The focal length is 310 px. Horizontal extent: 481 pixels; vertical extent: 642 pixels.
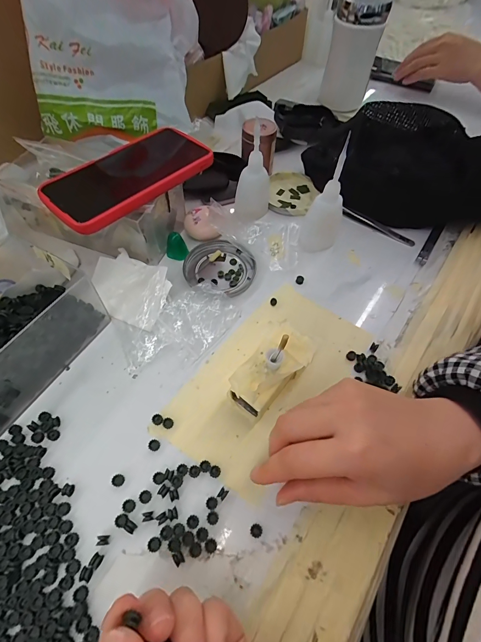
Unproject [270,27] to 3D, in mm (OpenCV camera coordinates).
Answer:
(54, -521, 554)

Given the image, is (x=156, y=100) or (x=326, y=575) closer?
(x=326, y=575)

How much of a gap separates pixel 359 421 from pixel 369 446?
0.047ft

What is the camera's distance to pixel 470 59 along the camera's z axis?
50.5 cm

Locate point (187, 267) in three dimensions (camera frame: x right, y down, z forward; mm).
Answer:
(-60, -60, 352)

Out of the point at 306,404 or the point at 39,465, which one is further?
the point at 39,465

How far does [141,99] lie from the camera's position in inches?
16.11

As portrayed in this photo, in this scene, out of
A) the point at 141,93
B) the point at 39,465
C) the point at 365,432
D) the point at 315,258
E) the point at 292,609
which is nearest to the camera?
the point at 365,432

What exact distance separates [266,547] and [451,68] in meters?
0.744

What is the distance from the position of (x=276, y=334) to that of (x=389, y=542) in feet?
0.570

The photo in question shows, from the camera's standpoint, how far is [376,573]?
0.714 ft

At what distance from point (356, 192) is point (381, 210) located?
0.131 ft

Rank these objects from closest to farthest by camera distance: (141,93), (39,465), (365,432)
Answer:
(365,432) < (39,465) < (141,93)

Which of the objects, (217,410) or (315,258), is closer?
(217,410)

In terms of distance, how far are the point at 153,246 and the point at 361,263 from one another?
0.242 metres

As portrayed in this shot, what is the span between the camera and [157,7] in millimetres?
385

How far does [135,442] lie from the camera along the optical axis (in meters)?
0.258

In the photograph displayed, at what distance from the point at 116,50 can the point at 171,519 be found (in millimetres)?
496

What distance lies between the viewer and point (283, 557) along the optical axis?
220 mm

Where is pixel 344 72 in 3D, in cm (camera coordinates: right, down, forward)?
(18.7, -44.7, 56.1)

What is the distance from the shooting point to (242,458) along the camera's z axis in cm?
25.3

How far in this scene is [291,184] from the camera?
440mm

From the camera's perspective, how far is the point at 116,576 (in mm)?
212
